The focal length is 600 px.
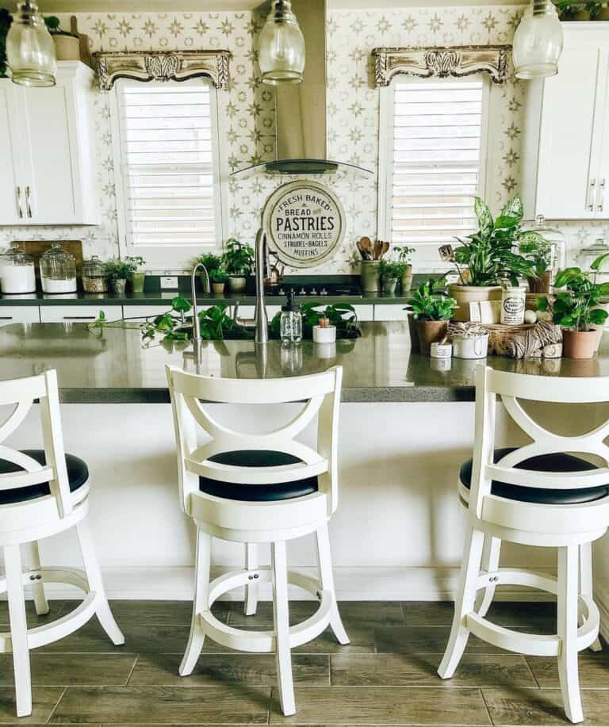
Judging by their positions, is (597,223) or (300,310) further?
(597,223)

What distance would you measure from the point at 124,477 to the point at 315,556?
754 millimetres

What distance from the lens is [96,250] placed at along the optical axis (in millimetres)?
4609

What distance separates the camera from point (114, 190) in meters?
4.51

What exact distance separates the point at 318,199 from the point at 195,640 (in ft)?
11.2

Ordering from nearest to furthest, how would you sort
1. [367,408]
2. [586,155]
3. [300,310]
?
[367,408]
[300,310]
[586,155]

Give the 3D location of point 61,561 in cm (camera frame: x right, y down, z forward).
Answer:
(-91, 74, 226)

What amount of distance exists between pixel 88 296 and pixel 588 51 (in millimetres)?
3668

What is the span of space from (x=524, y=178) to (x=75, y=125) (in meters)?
3.13

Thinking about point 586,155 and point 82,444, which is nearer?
point 82,444

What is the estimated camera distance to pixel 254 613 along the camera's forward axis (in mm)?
2174

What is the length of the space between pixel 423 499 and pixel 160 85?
3.60 meters

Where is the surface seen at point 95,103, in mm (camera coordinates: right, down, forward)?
(-1510, -1880, 4355)

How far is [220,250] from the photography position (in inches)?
180

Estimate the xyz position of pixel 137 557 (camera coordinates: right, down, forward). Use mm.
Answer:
(-621, 723, 2242)

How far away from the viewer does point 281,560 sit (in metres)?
1.67

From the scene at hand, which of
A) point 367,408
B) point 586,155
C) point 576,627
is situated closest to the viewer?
point 576,627

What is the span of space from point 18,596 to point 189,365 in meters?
0.84

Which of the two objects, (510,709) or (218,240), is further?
(218,240)

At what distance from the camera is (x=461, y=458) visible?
214cm

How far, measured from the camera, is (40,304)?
410 cm

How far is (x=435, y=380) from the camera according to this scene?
1803 millimetres

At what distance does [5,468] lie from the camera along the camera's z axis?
5.73 feet
